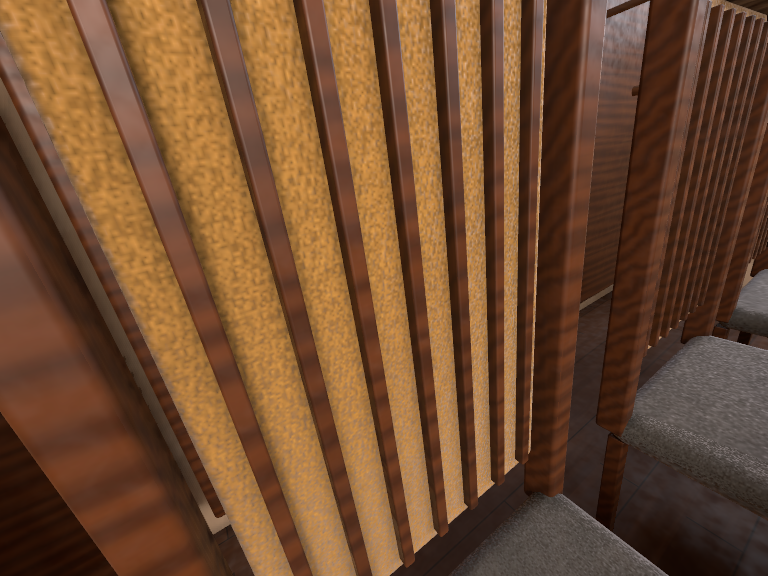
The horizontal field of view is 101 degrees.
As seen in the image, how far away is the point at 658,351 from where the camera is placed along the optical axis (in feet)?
5.53

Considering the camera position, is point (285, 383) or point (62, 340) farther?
point (285, 383)

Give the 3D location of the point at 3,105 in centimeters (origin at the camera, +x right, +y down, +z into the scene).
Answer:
(-76.9, -36.9, 64.2)

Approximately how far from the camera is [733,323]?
3.520 ft

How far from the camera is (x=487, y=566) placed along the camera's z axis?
0.50m

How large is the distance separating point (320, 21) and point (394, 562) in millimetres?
582

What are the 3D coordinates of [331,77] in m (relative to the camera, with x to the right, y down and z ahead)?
(-0.037, -0.147, 0.222)

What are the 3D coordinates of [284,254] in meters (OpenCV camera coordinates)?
(-0.073, -0.025, 0.233)

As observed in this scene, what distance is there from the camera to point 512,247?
399 millimetres

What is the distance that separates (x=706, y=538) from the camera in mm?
907

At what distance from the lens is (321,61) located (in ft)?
0.71

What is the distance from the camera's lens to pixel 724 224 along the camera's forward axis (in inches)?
33.66

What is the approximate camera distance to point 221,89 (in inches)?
7.90

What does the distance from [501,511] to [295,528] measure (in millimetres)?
1023

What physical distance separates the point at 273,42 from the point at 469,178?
0.21 m

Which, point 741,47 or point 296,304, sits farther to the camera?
point 741,47

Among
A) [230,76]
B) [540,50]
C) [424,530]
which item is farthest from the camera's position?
[424,530]

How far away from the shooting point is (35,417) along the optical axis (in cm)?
16.8

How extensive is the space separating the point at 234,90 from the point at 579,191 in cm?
39.2

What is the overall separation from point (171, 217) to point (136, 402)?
0.13m

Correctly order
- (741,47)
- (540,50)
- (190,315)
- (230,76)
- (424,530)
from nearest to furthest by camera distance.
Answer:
(230,76), (190,315), (540,50), (424,530), (741,47)

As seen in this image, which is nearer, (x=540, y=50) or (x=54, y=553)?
(x=540, y=50)

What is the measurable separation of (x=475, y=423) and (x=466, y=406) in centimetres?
6.7
